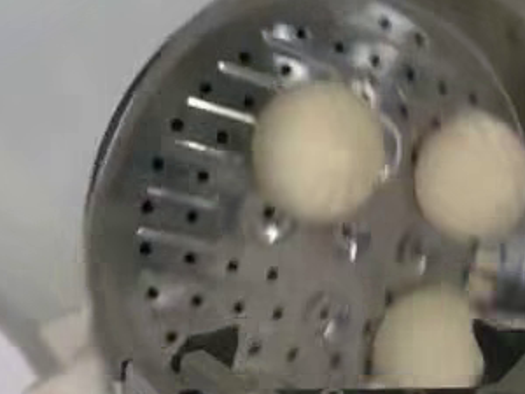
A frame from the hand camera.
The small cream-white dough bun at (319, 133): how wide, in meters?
0.069 meters wide.

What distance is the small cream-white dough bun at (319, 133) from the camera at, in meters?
The camera is 0.290 meters from the small cream-white dough bun at (319, 133).

